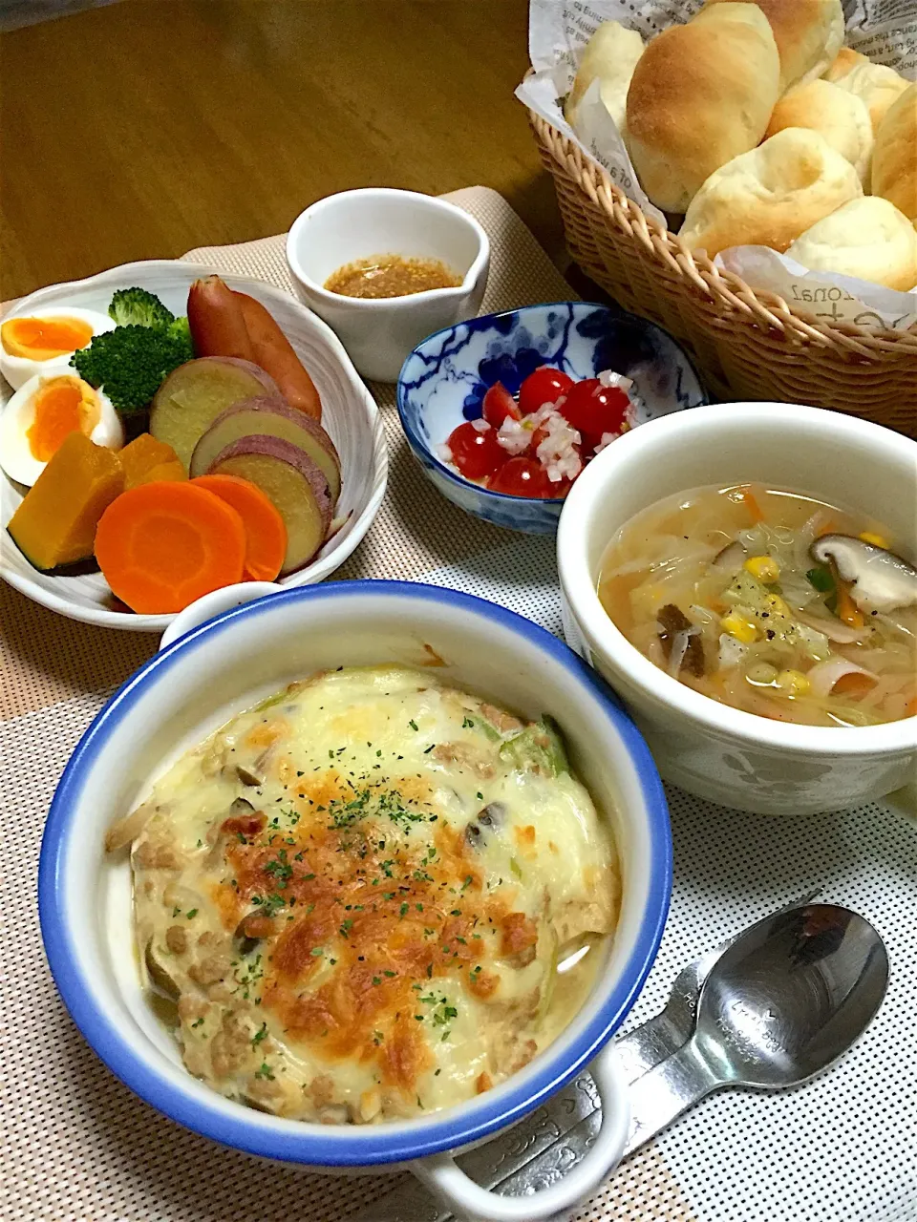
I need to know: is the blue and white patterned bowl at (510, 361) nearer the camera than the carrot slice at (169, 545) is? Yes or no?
no
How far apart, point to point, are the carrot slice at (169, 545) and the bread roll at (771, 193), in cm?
~22.1cm
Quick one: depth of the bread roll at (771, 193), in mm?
~424mm
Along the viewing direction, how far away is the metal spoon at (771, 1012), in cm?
~31.4cm
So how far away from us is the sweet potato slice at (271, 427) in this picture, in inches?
~16.2in
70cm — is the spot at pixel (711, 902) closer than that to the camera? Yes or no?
yes
